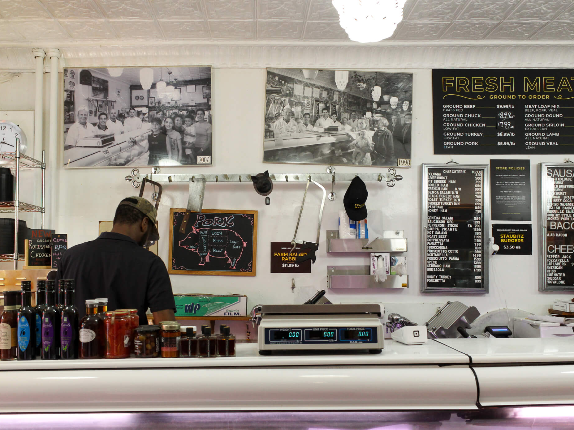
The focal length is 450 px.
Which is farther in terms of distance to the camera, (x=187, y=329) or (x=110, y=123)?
(x=110, y=123)

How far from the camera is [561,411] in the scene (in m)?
1.48

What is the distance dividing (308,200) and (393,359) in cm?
261

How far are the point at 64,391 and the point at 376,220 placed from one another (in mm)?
3019

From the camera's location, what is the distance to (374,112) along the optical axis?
404cm

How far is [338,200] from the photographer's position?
400cm

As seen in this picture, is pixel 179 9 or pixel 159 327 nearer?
pixel 159 327

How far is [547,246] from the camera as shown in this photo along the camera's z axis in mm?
3902

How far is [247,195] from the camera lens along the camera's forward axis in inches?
159

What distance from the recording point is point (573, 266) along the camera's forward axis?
12.7ft

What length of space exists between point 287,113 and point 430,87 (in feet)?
4.30

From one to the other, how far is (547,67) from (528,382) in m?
3.58

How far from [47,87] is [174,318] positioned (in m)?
2.66

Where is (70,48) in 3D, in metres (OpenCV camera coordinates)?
(-1.91, -1.48, 4.03)

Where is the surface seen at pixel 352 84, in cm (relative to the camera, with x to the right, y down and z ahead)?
(59, -117, 405)

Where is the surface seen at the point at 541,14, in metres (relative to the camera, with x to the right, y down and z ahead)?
(1.97, -1.56, 3.48)

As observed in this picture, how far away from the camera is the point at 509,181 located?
13.1ft

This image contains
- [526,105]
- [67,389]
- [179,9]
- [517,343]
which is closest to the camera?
[67,389]

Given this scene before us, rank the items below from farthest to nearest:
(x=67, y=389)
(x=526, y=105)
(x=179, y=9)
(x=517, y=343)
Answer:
(x=526, y=105) > (x=179, y=9) > (x=517, y=343) > (x=67, y=389)

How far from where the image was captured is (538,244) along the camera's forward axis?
394cm

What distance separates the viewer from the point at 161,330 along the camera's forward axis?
1.57m

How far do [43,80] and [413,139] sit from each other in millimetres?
3333

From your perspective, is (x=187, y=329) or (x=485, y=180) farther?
(x=485, y=180)
